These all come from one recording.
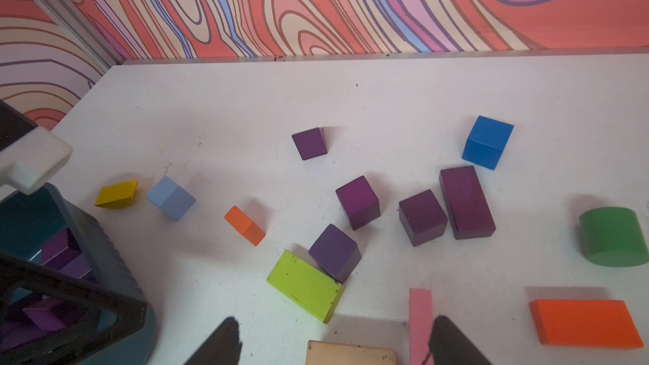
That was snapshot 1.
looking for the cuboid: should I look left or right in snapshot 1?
right

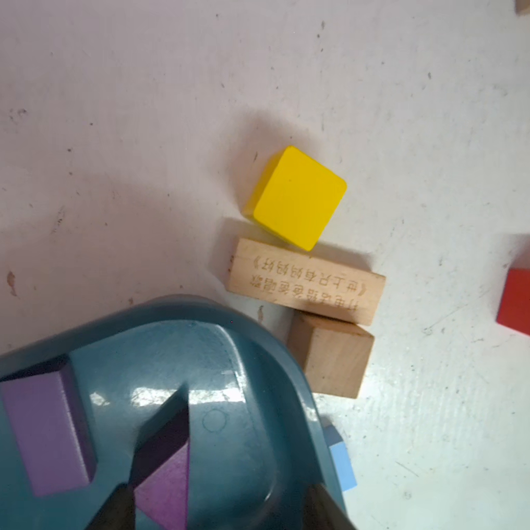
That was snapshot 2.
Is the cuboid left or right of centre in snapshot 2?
left

